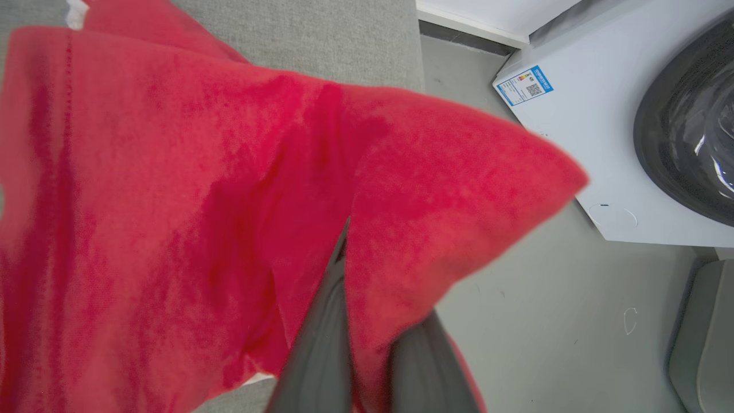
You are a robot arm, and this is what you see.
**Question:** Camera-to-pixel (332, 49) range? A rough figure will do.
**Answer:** 175 millimeters

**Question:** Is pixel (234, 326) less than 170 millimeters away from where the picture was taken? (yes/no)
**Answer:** Yes

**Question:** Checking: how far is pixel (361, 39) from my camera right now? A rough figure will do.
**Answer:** 189 millimeters

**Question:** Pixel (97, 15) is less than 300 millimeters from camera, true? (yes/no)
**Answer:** Yes

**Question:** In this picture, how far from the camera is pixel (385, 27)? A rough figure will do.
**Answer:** 202 millimeters

